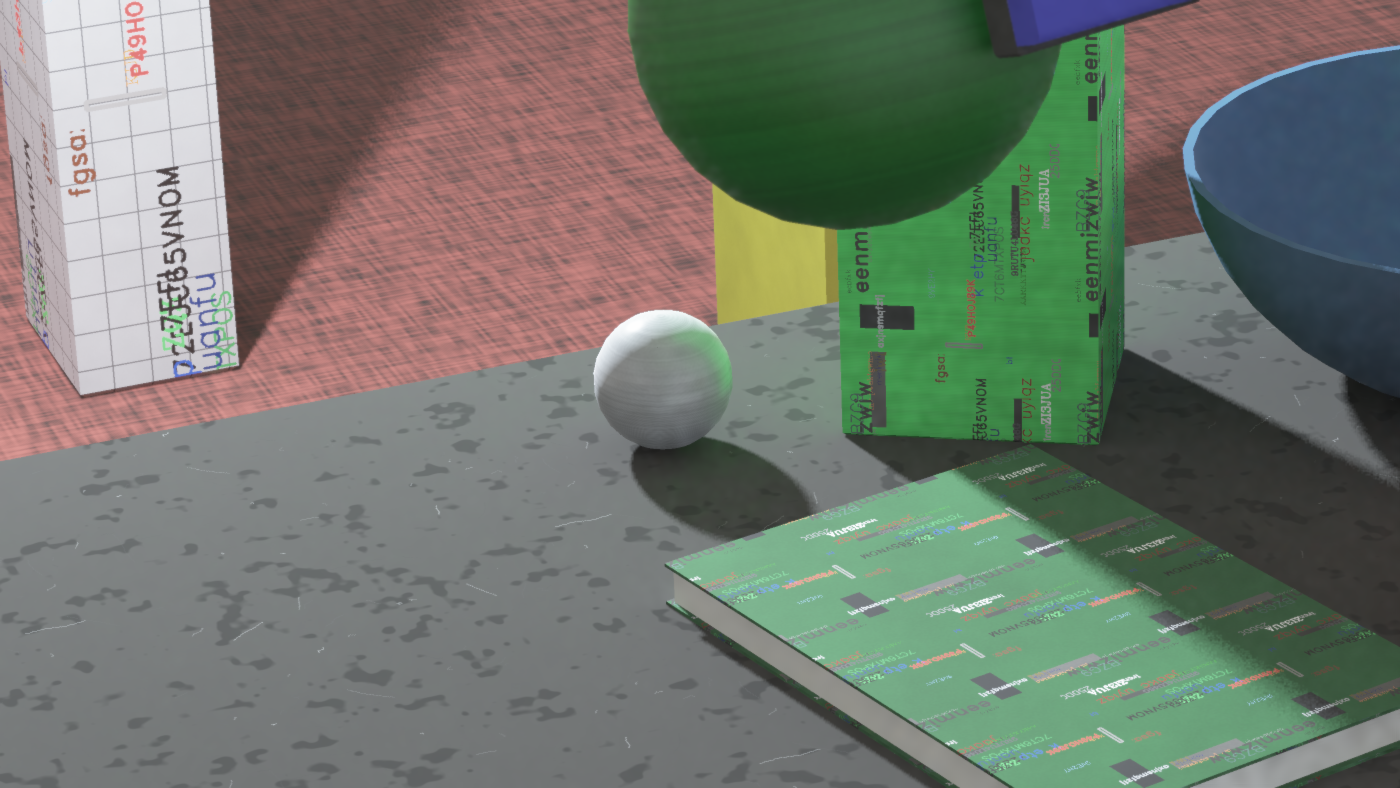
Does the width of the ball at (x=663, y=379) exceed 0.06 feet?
yes
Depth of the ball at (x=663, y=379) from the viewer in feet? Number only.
4.6
